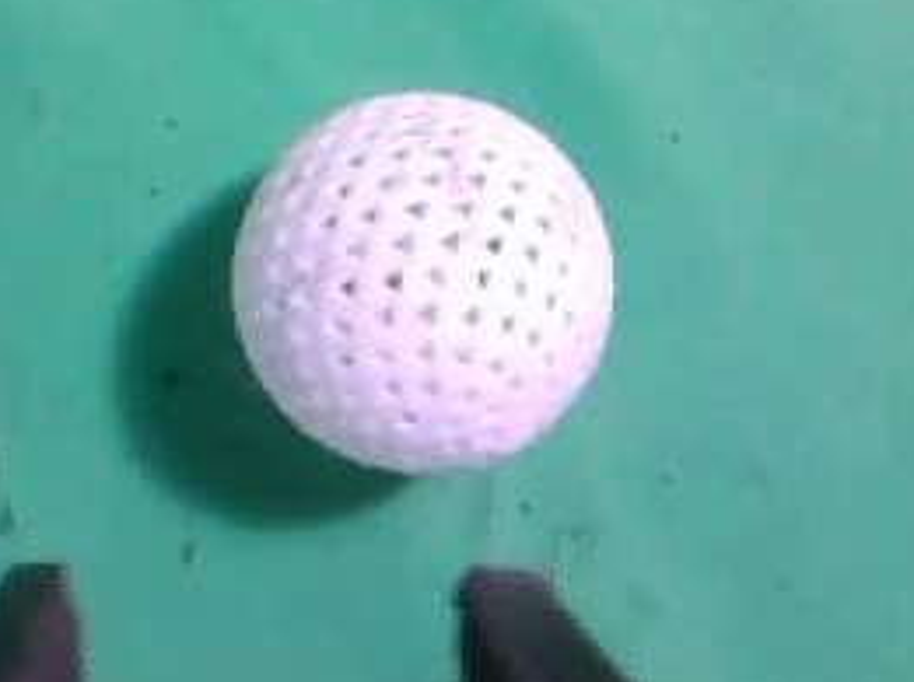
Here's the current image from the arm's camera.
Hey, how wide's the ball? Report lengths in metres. 0.040
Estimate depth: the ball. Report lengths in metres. 0.171
